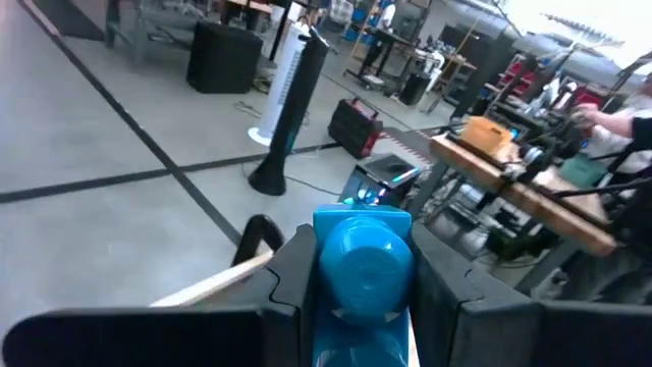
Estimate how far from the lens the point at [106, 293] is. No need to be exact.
1.24 m
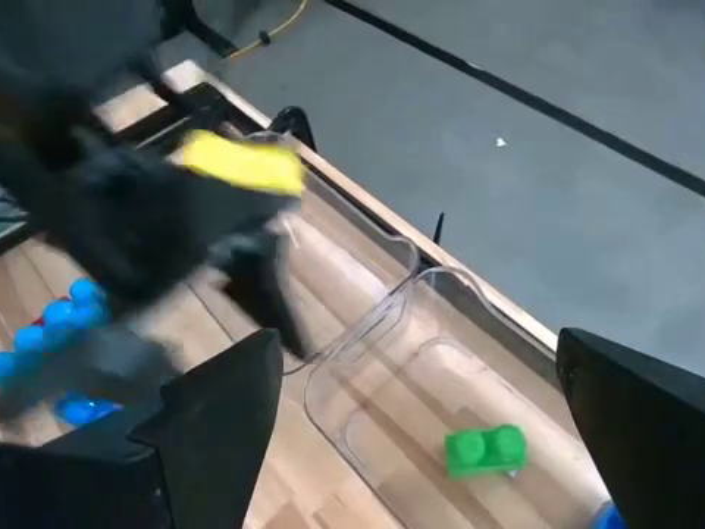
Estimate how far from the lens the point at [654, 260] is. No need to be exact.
1.50 m
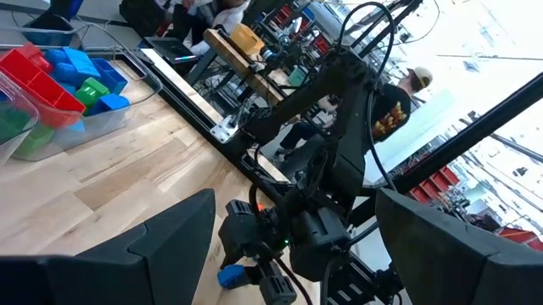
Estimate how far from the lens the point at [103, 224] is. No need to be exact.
0.37 m
